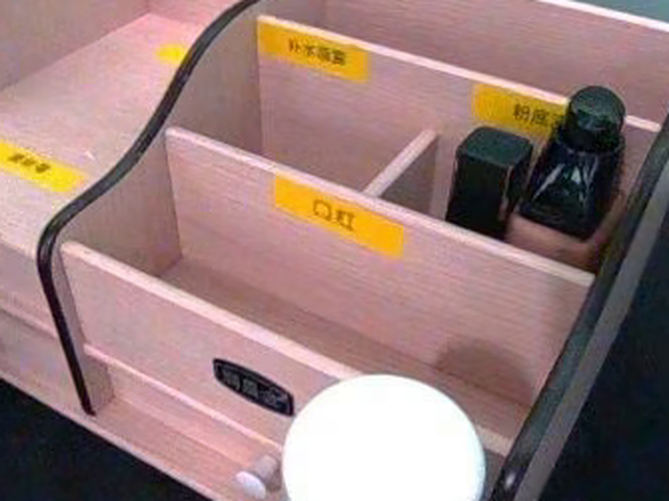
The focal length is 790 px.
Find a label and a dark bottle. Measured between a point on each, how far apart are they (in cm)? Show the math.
Label: pixel (346, 218), depth ≈ 25.9 cm
Dark bottle: pixel (572, 186), depth ≈ 23.4 cm
Gap in the image plane ≈ 6.7 cm
Depth gap = 25.9 - 23.4 = 2.5 cm
Straight-line distance = √(gap in the image plane² + depth gap²) = √(6.7² + 2.5²) = 7.2 cm
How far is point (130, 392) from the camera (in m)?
0.30
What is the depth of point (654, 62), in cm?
28.8
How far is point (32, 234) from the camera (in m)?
0.27
